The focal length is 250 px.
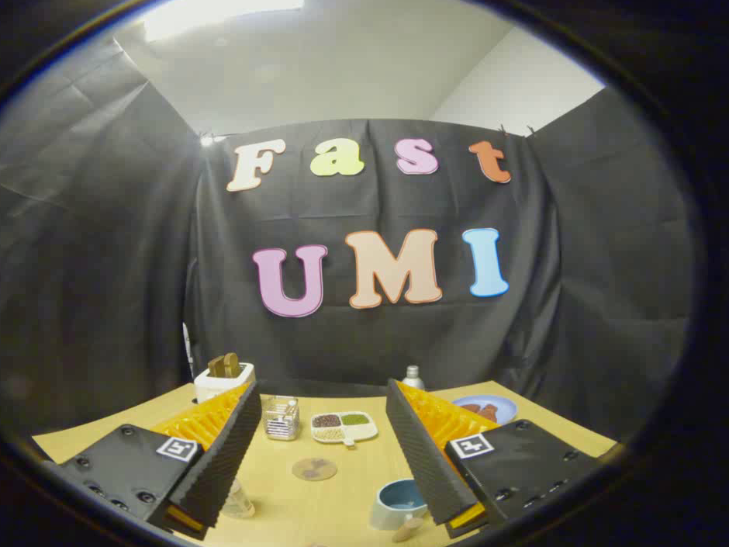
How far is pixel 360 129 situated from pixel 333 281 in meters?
0.846

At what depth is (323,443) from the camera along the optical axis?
1.434ft

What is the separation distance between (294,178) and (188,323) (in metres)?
0.812

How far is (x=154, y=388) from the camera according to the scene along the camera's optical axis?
1.737 ft

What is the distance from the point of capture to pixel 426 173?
1.011 m

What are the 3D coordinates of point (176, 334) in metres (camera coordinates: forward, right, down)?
(0.717, -0.680, 0.250)

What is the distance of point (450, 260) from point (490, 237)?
0.751 ft

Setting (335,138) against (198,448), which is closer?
(198,448)

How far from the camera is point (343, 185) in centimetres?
98.1

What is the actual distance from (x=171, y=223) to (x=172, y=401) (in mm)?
741

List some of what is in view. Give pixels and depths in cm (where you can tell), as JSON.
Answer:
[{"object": "round coaster", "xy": [314, 469], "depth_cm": 32.2}, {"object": "small clear bottle", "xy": [236, 500]}, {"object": "tabletop", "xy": [331, 508]}, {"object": "pale blue cup", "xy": [399, 503]}]

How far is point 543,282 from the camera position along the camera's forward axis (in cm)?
90.3

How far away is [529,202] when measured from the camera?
98.4 centimetres

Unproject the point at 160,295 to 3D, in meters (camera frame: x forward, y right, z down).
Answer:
(0.660, -0.693, 0.077)

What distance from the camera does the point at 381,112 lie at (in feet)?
4.251

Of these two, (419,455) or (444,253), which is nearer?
(419,455)

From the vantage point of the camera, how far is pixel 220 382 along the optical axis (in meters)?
0.442

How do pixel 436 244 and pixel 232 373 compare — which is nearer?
pixel 232 373
